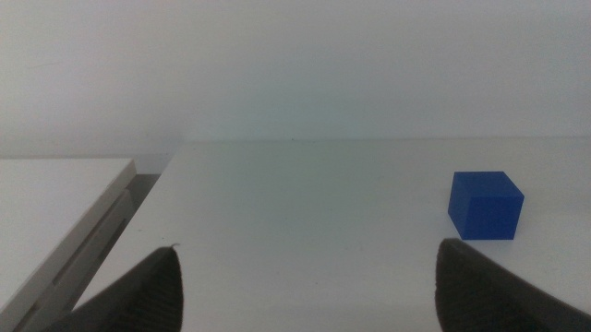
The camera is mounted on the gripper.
**camera to pixel (x=39, y=109) distance pls**
63.8 cm.

**How far is pixel (x=324, y=121) from pixel (x=39, y=109)?**
43.3 cm.

**Find out if pixel (x=352, y=81) is farther than 130 cm from the camera**
No.

**What margin of depth does pixel (x=466, y=27) have over pixel (x=581, y=266)?**
18.0 cm.

**Please tell me the depth of pixel (x=422, y=129) as seen from the camera.**
63.2 cm.

